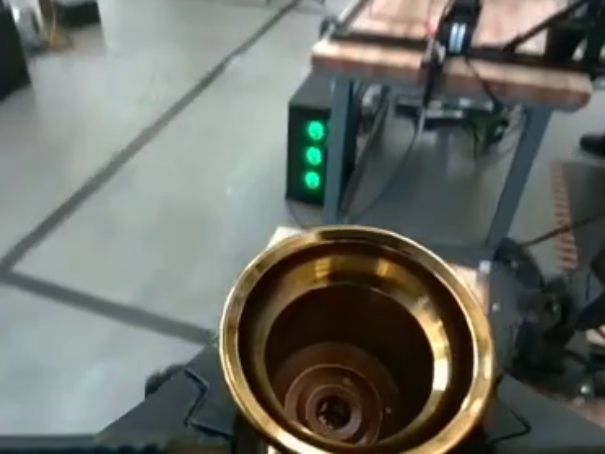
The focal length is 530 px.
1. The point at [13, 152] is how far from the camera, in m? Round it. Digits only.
2.74
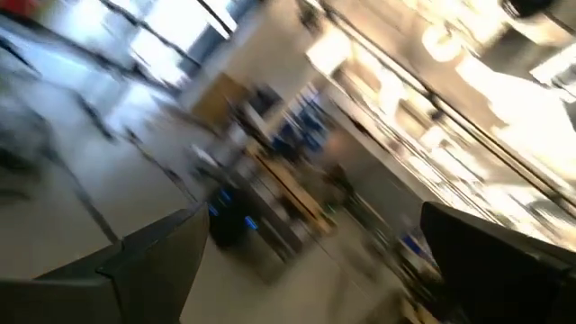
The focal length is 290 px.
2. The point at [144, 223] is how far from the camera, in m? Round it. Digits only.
2.39
